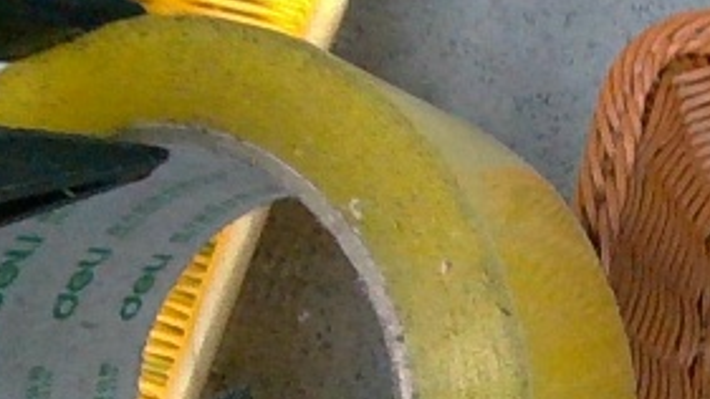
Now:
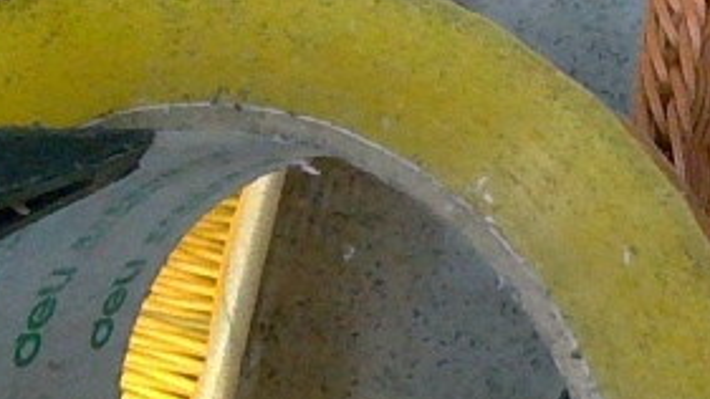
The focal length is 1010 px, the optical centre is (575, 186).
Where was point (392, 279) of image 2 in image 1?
[340, 343]
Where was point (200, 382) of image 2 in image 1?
out of view
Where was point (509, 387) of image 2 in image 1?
out of view
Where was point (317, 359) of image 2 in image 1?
out of view
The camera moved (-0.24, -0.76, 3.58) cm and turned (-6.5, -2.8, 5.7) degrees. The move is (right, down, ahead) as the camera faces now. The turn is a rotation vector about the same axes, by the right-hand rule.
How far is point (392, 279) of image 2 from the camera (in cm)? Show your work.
Same point in image 1: (340, 343)
Lens distortion: small
Corrected for the turn = (340, 343) rotated by (6.5, 2.8, -5.7) degrees = (405, 246)
Parallax in y = 246 - 279 = -33 px
Pixels from centre = 246 - 186 = 60 px
Depth = (focal length * move down - pixels from centre * move ahead) / parallax = (1010 * (-0.76) - 60 * 3.58) / (-33) = (-767.6 - 214.8) / (-33) = -982.4 / (-33) = 29.8 cm
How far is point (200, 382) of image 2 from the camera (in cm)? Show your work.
Same point in image 1: out of view, so can't triangulate
Depth ~ 24.1 cm
